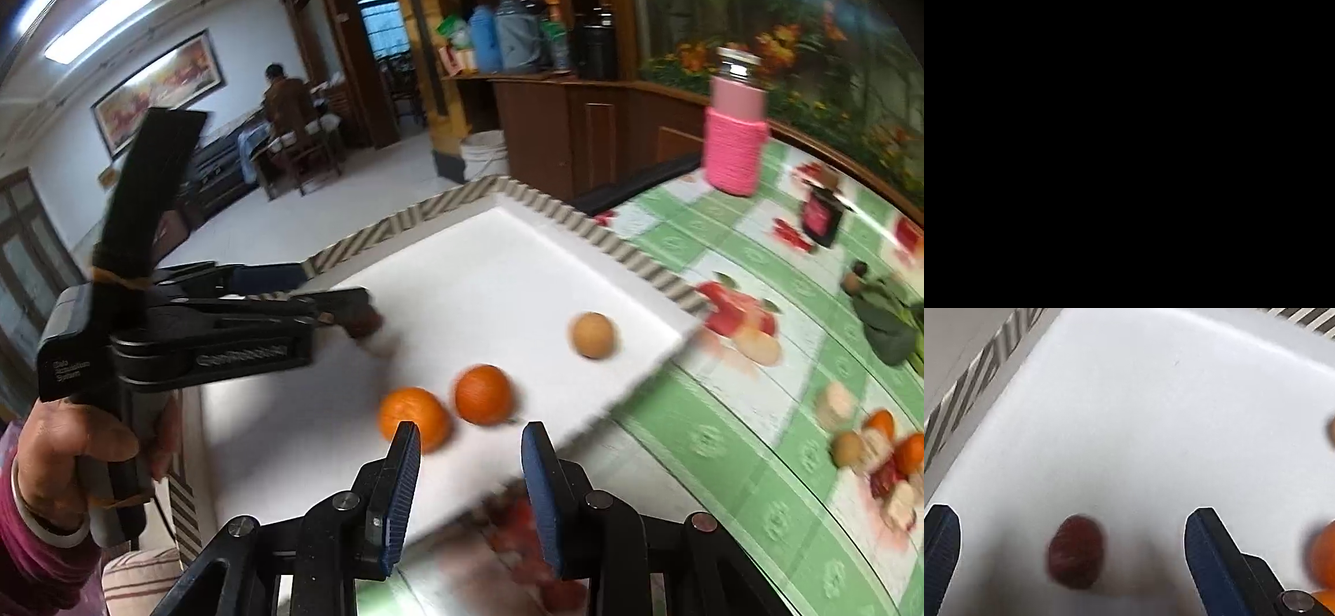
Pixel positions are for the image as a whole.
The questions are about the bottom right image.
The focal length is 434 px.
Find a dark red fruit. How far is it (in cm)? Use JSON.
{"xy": [1075, 561], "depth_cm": 14.2}
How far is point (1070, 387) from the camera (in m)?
0.210
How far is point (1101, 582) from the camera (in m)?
0.154
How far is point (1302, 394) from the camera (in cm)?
21.6
